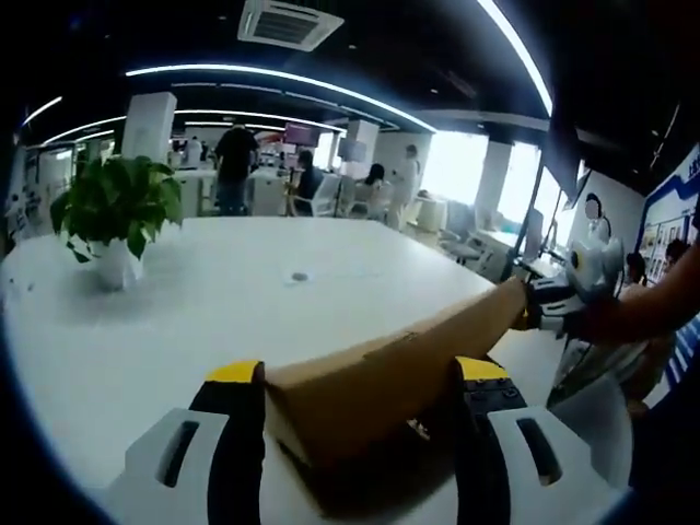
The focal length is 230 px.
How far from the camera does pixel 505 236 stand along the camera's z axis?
2425 mm

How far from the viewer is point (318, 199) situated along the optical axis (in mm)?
2693

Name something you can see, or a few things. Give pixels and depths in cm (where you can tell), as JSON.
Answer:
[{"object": "brown cardboard shoe-box lid", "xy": [394, 372], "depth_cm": 9.3}, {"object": "small white pot", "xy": [118, 267]}, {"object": "wide white round table", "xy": [219, 317], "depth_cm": 36.8}]

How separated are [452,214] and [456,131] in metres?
3.411

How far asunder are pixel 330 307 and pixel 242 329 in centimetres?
19.4

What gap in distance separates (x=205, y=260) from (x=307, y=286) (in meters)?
0.308

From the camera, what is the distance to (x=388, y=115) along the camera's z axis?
5.178 metres

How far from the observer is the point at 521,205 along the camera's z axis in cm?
371.7

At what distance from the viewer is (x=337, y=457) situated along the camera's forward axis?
0.228 feet

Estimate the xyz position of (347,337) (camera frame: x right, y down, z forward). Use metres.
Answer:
(-0.021, 0.142, 0.409)

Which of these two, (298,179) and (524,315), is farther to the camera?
(298,179)

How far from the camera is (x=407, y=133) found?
5741 millimetres

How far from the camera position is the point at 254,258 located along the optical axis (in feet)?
2.021

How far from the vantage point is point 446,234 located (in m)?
2.785

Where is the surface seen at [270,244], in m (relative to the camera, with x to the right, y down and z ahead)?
(-0.299, -0.054, 0.743)

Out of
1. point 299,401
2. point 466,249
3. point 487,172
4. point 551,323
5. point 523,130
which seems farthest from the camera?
point 487,172

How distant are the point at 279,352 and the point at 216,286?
244mm
